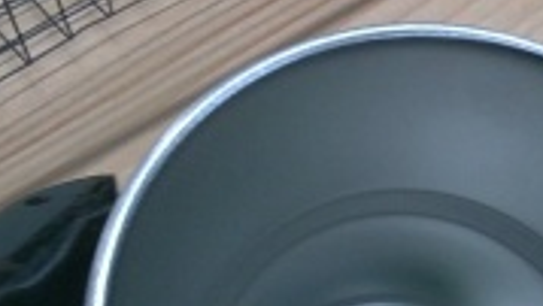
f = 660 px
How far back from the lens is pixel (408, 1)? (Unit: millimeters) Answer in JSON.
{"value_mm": 213}
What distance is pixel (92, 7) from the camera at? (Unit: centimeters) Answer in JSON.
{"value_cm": 21.5}
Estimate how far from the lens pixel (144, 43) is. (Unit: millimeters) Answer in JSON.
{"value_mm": 206}
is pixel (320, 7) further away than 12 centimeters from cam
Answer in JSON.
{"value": true}
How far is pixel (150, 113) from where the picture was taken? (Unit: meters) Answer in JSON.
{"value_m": 0.191}
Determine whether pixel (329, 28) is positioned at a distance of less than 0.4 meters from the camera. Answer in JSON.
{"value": true}
